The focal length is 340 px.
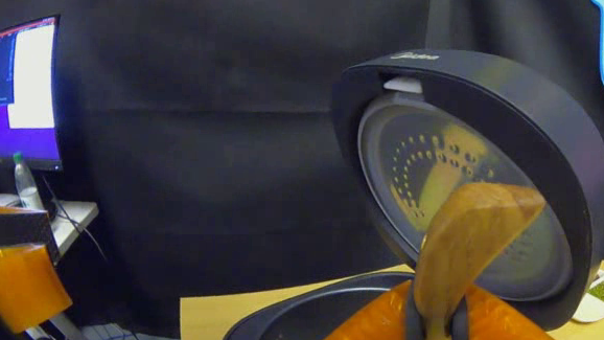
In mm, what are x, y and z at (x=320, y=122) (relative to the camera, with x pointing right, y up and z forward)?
(54, 160, 1013)

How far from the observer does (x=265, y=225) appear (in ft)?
3.800

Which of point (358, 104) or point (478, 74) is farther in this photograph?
point (358, 104)

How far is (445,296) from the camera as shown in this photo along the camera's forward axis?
0.333 ft

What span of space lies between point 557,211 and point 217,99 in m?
0.953

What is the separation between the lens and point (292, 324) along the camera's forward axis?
303 mm

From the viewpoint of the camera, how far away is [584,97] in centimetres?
47.2

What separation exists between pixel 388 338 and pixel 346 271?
47.29 inches

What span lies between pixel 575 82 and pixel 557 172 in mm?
631

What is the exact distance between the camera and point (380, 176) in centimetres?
26.1

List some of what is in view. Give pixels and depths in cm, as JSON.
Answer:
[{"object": "tan wooden spoon", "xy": [466, 239], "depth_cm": 9.0}, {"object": "open black rice cooker", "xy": [473, 166], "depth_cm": 16.5}]

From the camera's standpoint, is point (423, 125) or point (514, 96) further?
point (423, 125)

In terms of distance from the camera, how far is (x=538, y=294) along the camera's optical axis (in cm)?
15.9

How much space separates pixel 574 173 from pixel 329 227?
1.090m

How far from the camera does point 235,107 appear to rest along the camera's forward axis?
3.180 feet

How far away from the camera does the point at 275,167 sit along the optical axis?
1.063m

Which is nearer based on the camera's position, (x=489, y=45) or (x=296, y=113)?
(x=489, y=45)

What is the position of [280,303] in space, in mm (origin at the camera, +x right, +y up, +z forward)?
(-33, -153, 321)
